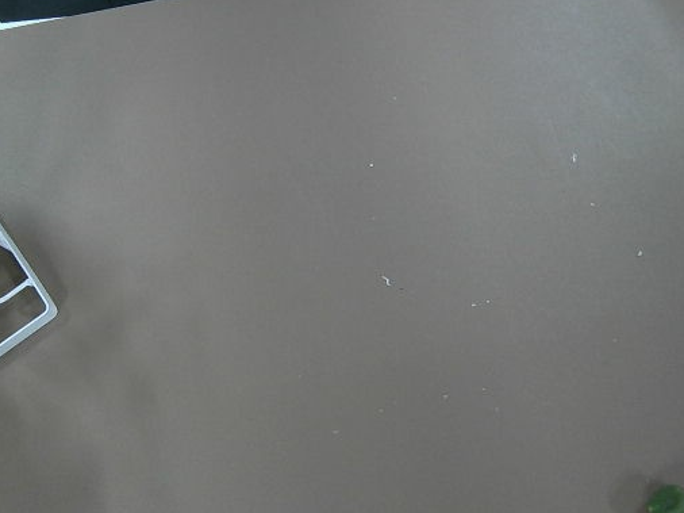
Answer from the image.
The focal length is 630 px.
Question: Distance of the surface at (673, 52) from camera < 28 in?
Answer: yep

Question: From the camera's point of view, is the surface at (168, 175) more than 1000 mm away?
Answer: nope

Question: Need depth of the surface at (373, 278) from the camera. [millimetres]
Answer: 432

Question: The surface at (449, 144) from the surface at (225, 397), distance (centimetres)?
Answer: 23.8

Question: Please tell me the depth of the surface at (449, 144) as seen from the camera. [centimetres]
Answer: 46.1

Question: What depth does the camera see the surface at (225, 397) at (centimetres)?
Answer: 40.9

